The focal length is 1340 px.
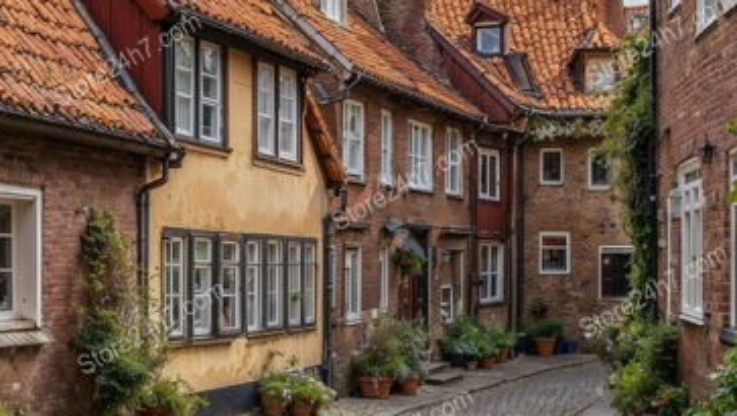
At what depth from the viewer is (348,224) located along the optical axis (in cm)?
2437

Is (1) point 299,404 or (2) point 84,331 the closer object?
(2) point 84,331

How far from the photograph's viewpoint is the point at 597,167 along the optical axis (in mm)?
36167

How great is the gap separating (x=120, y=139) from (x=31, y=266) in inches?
70.4

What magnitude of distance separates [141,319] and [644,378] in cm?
562

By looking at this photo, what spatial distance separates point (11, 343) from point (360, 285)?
1333cm

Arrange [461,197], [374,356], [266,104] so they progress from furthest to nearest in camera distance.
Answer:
[461,197], [374,356], [266,104]

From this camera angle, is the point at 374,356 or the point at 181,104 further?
the point at 374,356

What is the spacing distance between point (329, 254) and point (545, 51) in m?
15.7

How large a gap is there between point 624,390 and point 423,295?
16.1 meters

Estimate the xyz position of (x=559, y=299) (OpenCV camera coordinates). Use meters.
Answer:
(5.14, 2.48, 36.64)

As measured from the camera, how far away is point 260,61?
1987 cm

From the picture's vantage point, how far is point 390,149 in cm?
2754

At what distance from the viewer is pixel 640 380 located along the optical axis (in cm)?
1404

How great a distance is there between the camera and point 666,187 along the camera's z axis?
15789 millimetres

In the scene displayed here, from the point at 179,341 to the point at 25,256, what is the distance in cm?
405

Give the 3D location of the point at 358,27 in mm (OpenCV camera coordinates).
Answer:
(-238, -4010, 30027)

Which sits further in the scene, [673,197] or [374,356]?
[374,356]

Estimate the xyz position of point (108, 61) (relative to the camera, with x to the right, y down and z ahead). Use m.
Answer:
(-3.16, -1.78, 16.21)

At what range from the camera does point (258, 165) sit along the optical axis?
19.8 meters

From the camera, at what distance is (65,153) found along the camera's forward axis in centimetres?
1406

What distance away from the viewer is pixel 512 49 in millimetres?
36876

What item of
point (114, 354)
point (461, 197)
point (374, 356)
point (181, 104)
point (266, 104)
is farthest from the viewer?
point (461, 197)
